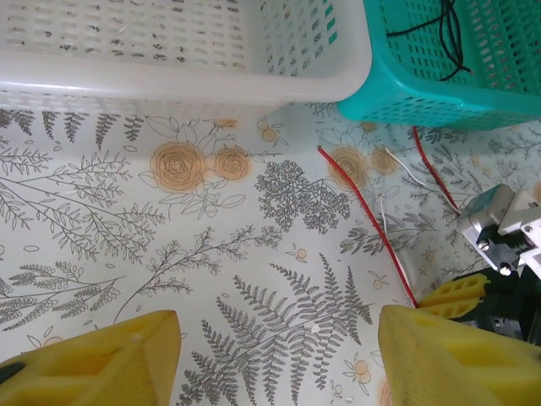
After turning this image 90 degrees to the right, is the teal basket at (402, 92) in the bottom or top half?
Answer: bottom
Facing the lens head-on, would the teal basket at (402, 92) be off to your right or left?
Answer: left
